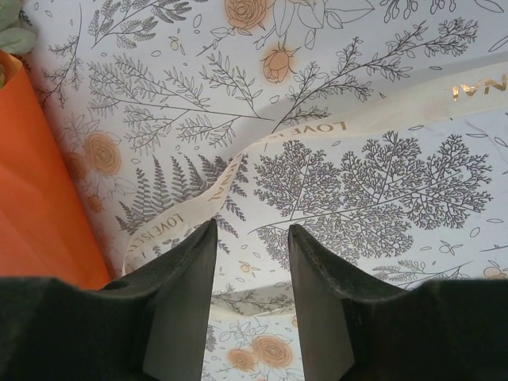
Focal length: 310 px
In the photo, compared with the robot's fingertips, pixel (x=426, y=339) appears lower.
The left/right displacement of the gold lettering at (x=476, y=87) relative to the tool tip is 11.6 cm right.
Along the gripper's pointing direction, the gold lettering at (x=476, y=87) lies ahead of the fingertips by 6.3 cm.
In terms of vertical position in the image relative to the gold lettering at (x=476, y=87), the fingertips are further down.
